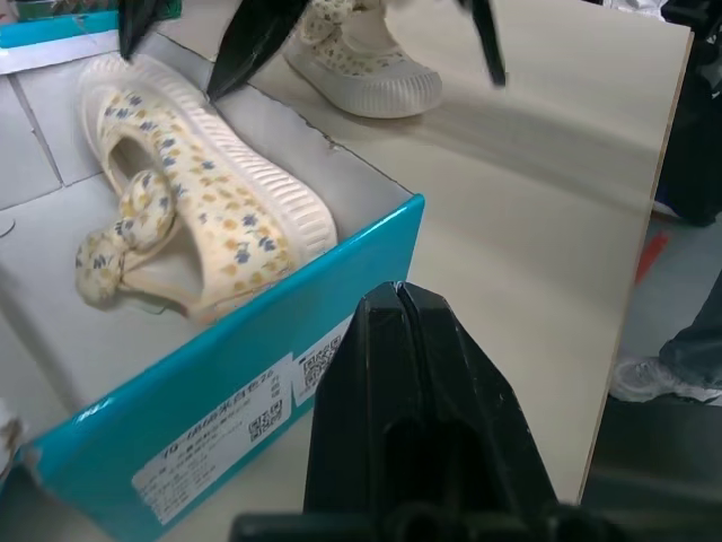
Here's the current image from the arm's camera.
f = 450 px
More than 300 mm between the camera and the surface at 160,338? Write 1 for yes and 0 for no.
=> 0
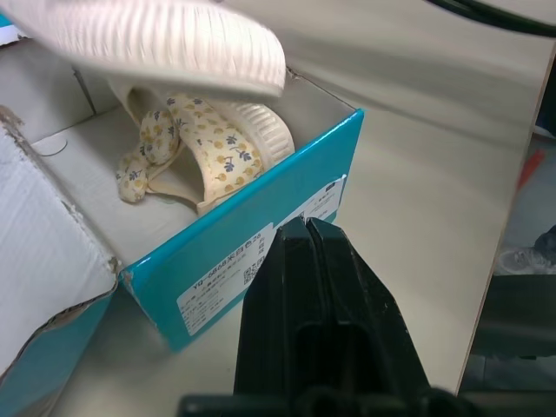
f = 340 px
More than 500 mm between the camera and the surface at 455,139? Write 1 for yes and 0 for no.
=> 0
